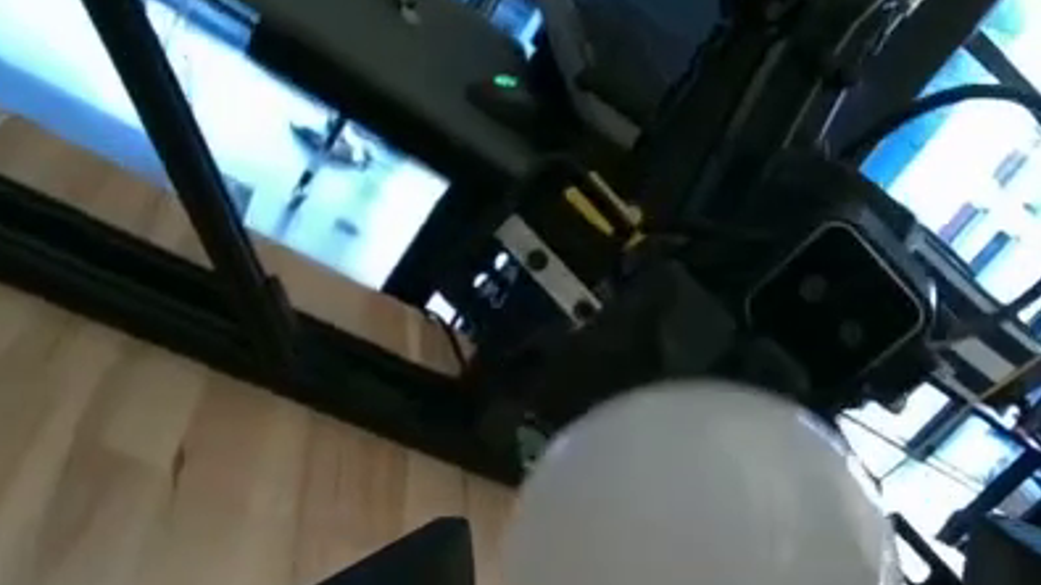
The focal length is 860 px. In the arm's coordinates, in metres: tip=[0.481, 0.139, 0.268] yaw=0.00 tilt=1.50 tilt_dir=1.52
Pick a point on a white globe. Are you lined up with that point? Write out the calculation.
White globe: at (704, 575)
Where the gripper would land, going straight down: (728, 552)
Error right in the image ≈ -0.003 m
Error up in the image ≈ -0.004 m
Image right, in the arm's axes = (cos(yaw), sin(yaw)) = (cos(0.00), sin(0.00)) = (1.000, 0.000)
Image up, in the arm's axes = (-sin(yaw), cos(yaw)) = (0.000, 1.000)
Move = error right × image right + error up × image up = -0.003 × (1.000, 0.000) + (-0.004) × (0.000, 1.000) = (-0.003, -0.004) m
Goal = tip + move = (0.481, 0.139) + (-0.003, -0.004) = (0.478, 0.135) m
Length of the move = √((-0.003)² + (-0.004)²) = 0.005 m
Lined up (within 0.02 m)? 0.005 < 0.02, so yes
